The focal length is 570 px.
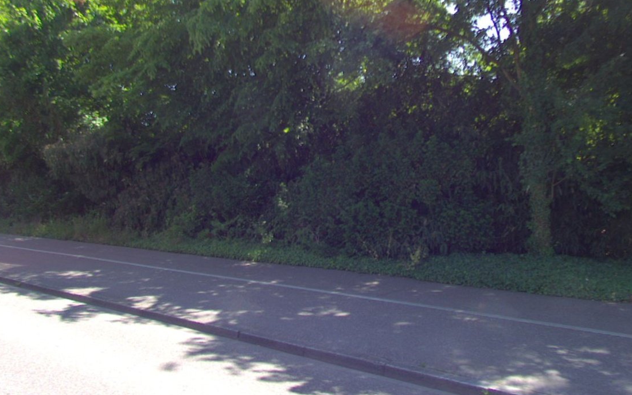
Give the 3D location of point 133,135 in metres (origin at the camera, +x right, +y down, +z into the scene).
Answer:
(-6.94, -2.31, 21.44)

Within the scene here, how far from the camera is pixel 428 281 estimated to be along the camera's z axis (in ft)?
32.4

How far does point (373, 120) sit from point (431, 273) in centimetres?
530

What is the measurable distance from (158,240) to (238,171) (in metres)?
2.93

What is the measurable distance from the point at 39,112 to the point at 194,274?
1220 centimetres

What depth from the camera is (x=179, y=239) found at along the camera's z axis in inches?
582

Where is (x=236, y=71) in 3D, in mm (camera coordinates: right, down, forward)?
(-2142, -3279, 15210)

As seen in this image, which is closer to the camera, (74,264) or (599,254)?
(599,254)

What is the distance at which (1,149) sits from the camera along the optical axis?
74.5 feet

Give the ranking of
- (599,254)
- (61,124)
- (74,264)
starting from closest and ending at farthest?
(599,254), (74,264), (61,124)

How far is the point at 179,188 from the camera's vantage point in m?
18.0

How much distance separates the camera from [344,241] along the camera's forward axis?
11.5 metres

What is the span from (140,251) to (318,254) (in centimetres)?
645

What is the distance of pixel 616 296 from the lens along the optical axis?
8.21 metres

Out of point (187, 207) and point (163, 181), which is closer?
point (187, 207)

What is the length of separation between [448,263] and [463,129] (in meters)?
2.87

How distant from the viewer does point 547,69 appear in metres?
10.5

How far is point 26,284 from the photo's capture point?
10866 millimetres

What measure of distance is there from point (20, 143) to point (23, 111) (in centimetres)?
201

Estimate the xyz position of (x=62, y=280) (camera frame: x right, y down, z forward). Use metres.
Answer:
(-5.10, 1.61, 11.37)

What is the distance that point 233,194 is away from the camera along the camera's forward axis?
14.3 m

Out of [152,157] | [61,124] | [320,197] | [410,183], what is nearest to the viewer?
[410,183]

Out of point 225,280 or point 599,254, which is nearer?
point 225,280
